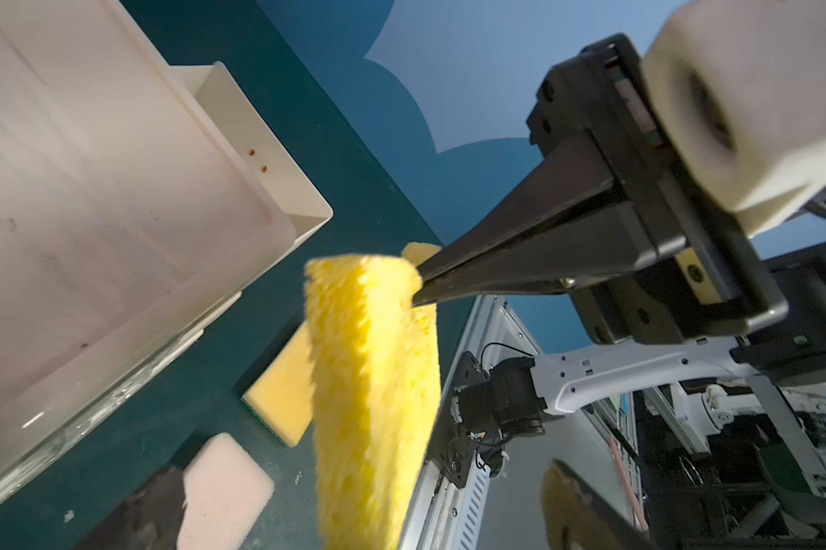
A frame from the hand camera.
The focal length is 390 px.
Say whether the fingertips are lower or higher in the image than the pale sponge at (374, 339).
lower
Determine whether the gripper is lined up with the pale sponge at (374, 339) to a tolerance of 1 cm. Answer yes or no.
no
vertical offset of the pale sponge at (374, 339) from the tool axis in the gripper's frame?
up: 2.6 cm
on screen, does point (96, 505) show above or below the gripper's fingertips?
below
